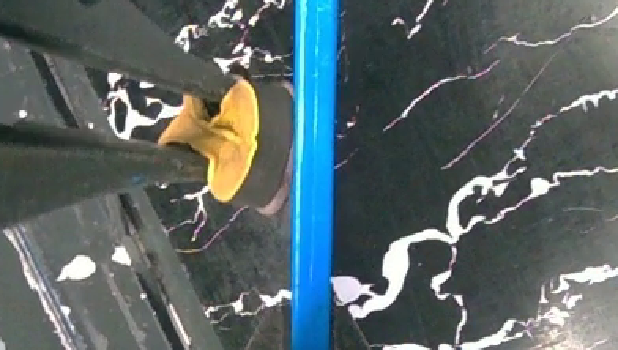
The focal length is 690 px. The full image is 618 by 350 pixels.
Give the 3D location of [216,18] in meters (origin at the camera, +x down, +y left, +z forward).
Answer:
(-0.071, 0.042, 0.320)

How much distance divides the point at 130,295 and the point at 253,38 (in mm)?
157

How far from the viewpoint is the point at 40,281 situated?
1.291ft

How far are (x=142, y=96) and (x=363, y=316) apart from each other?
0.153m

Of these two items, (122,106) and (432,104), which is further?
(122,106)

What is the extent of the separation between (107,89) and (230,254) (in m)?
0.106

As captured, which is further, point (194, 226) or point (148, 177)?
point (194, 226)

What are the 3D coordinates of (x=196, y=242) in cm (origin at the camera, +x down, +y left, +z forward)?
(3.4, 5.7, 34.3)

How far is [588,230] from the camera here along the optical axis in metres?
0.262

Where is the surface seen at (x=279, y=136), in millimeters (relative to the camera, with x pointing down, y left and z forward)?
(-10, 8, 186)

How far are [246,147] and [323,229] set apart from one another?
94 mm

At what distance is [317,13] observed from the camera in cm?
9.6

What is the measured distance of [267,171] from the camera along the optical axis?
7.34 inches

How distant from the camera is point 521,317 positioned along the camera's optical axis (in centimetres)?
27.7

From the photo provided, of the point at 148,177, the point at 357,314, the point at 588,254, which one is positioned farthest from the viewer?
the point at 357,314

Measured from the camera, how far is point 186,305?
35.5 cm

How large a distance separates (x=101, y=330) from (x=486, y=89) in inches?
9.77

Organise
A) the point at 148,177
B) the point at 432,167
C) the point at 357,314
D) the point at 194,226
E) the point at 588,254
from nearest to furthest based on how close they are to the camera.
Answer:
the point at 148,177
the point at 588,254
the point at 432,167
the point at 357,314
the point at 194,226

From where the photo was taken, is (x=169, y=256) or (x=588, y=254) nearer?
(x=588, y=254)

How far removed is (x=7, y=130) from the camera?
147mm

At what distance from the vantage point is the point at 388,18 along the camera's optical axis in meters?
0.286

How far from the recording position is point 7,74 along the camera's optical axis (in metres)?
0.386

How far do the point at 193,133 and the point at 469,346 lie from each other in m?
0.156
